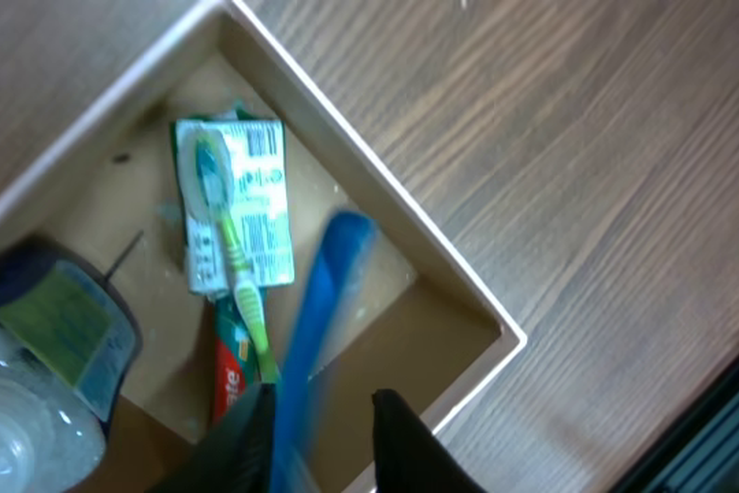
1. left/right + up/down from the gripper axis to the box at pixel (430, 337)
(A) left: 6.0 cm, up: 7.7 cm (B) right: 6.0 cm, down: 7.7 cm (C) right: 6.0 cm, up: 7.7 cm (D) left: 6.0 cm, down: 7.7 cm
B
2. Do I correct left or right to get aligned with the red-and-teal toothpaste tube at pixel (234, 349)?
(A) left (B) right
A
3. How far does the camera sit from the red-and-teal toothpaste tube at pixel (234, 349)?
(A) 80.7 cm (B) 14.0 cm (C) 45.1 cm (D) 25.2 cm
D
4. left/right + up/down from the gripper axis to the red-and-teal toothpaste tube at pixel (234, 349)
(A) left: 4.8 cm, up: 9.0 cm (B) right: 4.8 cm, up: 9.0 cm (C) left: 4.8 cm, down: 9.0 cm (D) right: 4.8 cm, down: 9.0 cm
C
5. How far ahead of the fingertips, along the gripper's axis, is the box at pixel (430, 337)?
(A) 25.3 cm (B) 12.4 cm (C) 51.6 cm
B
